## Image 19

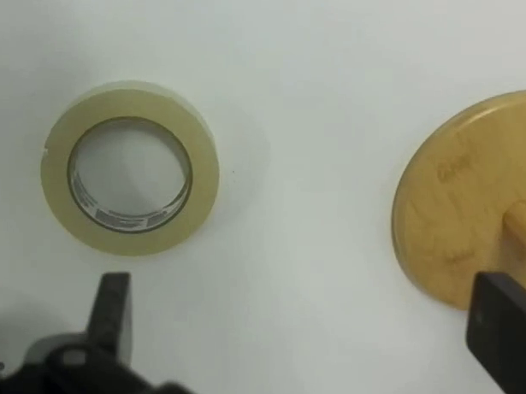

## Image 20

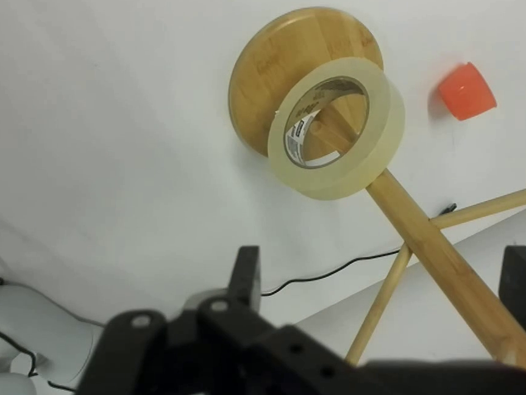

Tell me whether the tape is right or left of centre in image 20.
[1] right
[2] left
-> [1]
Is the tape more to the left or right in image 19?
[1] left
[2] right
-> [1]
